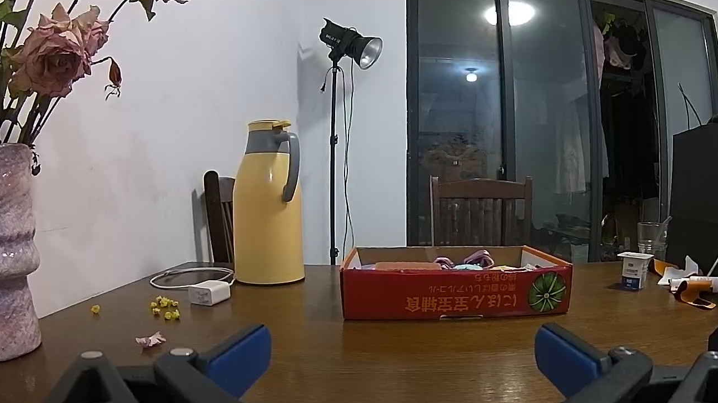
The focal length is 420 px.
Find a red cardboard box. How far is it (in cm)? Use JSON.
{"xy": [370, 294], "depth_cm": 55.3}
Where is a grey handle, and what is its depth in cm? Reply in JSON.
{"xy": [293, 139], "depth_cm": 73.4}
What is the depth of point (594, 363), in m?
0.098
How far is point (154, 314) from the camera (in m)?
0.535
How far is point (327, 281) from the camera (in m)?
0.800
